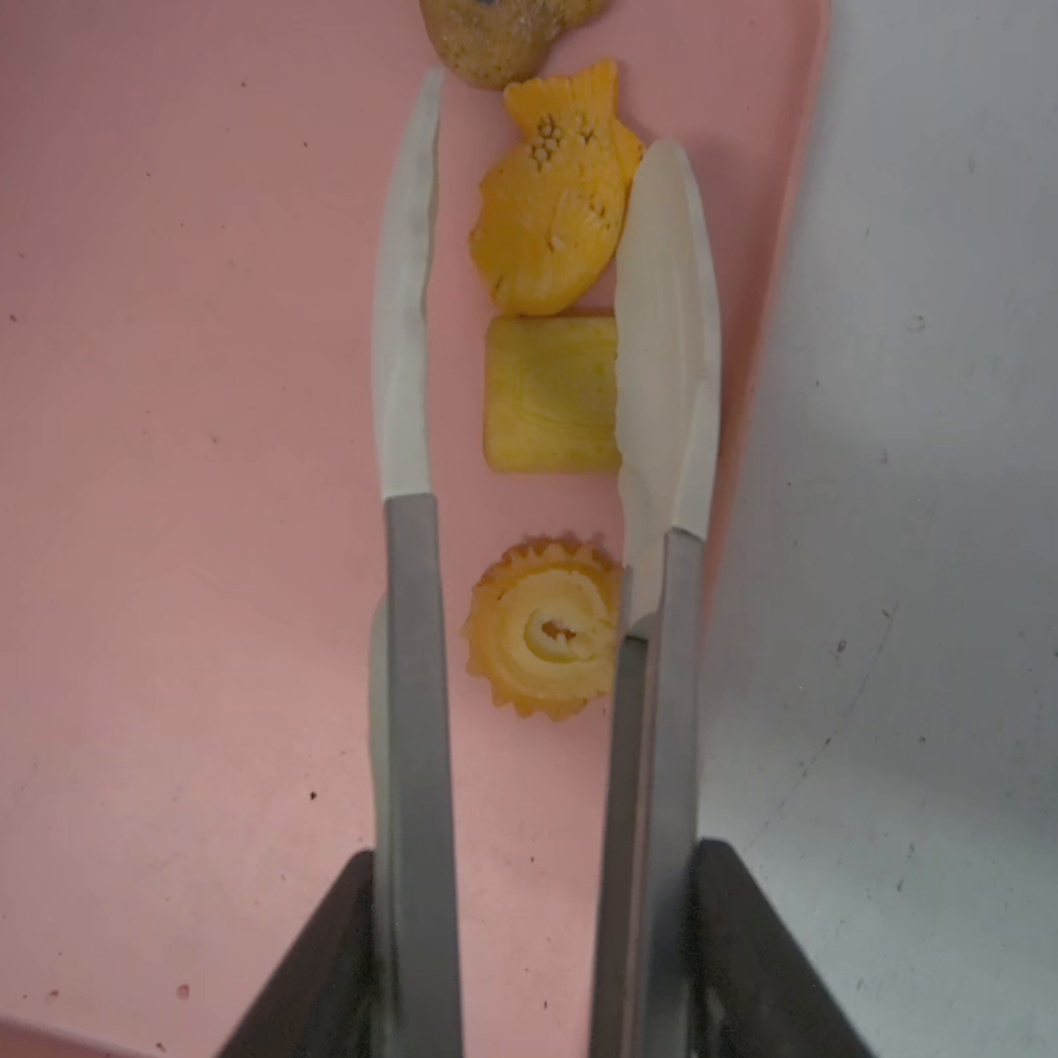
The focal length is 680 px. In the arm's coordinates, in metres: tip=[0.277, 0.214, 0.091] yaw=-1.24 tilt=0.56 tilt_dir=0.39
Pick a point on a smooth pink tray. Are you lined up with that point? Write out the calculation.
Smooth pink tray: pixel (108, 499)
Where the gripper would land: (519, 754)
Gap right in the picture ≈ -0.107 m
Gap up in the picture ≈ 0.057 m
Picture right, in the arm's axes = (cos(yaw), sin(yaw)) = (cos(-1.24), sin(-1.24)) = (0.325, -0.946)
Picture up, in the arm's axes = (-sin(yaw), cos(yaw)) = (0.946, 0.325)
Move = gap right × picture right + gap up × picture up = -0.107 × (0.325, -0.946) + 0.057 × (0.946, 0.325) = (0.019, 0.120) m
New position = tip + move = (0.277, 0.214) + (0.019, 0.120) = (0.296, 0.334) m
Length of the move = √(0.019² + 0.120²) = 0.121 m
Lined up (within 0.02 m)? 0.121 ≥ 0.02, so no
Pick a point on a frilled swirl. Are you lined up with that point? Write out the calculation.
Frilled swirl: pixel (539, 638)
Where the gripper would land: (519, 754)
Gap right in the picture ≈ 0.004 m
Gap up in the picture ≈ 0.026 m
Picture right, in the arm's axes = (cos(yaw), sin(yaw)) = (cos(-1.24), sin(-1.24)) = (0.325, -0.946)
Picture up, in the arm's axes = (-sin(yaw), cos(yaw)) = (0.946, 0.325)
Move = gap right × picture right + gap up × picture up = 0.004 × (0.325, -0.946) + 0.026 × (0.946, 0.325) = (0.026, 0.005) m
New position = tip + move = (0.277, 0.214) + (0.026, 0.005) = (0.303, 0.219) m
Length of the move = √(0.026² + 0.005²) = 0.026 m
Lined up (within 0.02 m)? 0.026 ≥ 0.02, so no
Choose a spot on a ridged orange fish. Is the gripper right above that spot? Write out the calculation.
Ridged orange fish: pixel (551, 207)
Where the gripper would land: (519, 754)
Gap right in the picture ≈ 0.007 m
Gap up in the picture ≈ 0.121 m
Picture right, in the arm's axes = (cos(yaw), sin(yaw)) = (cos(-1.24), sin(-1.24)) = (0.325, -0.946)
Picture up, in the arm's axes = (-sin(yaw), cos(yaw)) = (0.946, 0.325)
Move = gap right × picture right + gap up × picture up = 0.007 × (0.325, -0.946) + 0.121 × (0.946, 0.325) = (0.117, 0.033) m
New position = tip + move = (0.277, 0.214) + (0.117, 0.033) = (0.394, 0.247) m
Length of the move = √(0.117² + 0.033²) = 0.122 m
Lined up (within 0.02 m)? 0.122 ≥ 0.02, so no
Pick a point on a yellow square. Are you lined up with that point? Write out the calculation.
Yellow square: pixel (551, 395)
Where the gripper would land: (519, 754)
Gap right in the picture ≈ 0.007 m
Gap up in the picture ≈ 0.079 m
Picture right, in the arm's axes = (cos(yaw), sin(yaw)) = (cos(-1.24), sin(-1.24)) = (0.325, -0.946)
Picture up, in the arm's axes = (-sin(yaw), cos(yaw)) = (0.946, 0.325)
Move = gap right × picture right + gap up × picture up = 0.007 × (0.325, -0.946) + 0.079 × (0.946, 0.325) = (0.077, 0.019) m
New position = tip + move = (0.277, 0.214) + (0.077, 0.019) = (0.354, 0.233) m
Length of the move = √(0.077² + 0.019²) = 0.079 m
Lined up (within 0.02 m)? 0.079 ≥ 0.02, so no
